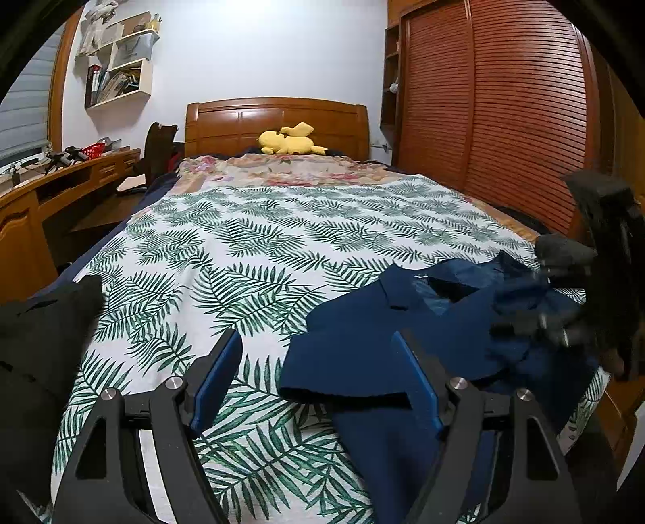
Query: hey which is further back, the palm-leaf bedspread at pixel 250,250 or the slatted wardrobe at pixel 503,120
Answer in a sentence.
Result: Between the slatted wardrobe at pixel 503,120 and the palm-leaf bedspread at pixel 250,250, the one that lies farther from the camera is the slatted wardrobe.
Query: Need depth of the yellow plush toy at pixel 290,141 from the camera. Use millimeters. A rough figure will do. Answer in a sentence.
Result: Measured from the camera, the yellow plush toy at pixel 290,141 is 1523 mm away.
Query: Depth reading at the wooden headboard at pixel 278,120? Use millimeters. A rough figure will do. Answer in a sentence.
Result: The estimated depth of the wooden headboard at pixel 278,120 from the camera is 1603 mm.
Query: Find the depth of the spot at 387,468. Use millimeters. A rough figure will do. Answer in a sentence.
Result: In camera coordinates, the spot at 387,468 has a depth of 121 mm.
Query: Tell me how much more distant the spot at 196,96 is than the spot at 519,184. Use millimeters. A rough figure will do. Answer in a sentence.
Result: The front-to-back separation from the spot at 519,184 back to the spot at 196,96 is 629 mm.
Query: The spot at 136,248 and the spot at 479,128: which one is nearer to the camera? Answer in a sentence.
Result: In the comparison between the spot at 136,248 and the spot at 479,128, the closer to the camera is the spot at 136,248.
